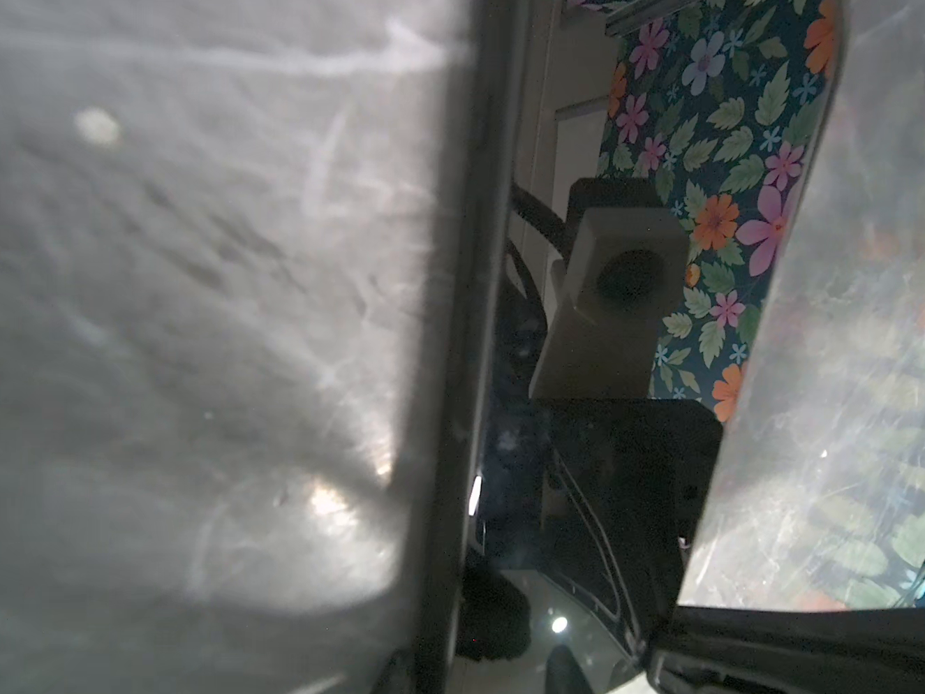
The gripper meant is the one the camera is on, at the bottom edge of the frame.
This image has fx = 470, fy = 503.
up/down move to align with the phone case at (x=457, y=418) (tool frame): Up by 0.05 m.
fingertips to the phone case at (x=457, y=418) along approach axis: 0.01 m.
